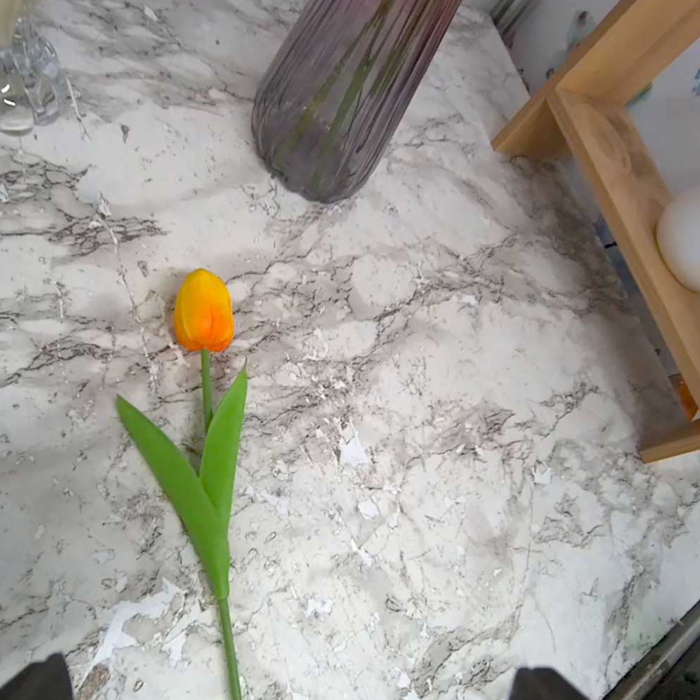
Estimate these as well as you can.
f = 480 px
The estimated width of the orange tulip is 31 mm.
